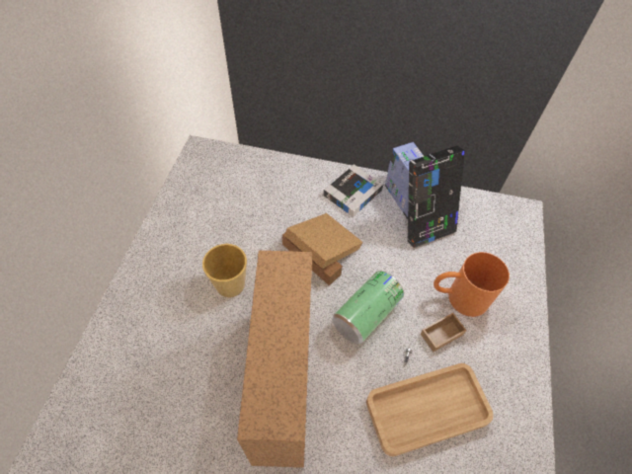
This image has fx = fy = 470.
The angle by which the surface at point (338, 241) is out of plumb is 63 deg.
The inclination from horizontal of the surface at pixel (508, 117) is 90 deg.
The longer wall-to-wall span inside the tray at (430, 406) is 166 millimetres.
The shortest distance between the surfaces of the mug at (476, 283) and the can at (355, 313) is 54 millimetres.
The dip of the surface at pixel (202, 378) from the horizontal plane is 0 deg.
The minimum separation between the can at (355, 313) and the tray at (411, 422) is 75 millimetres.
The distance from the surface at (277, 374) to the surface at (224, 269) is 327 millimetres.
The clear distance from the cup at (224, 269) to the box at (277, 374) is 45 millimetres.
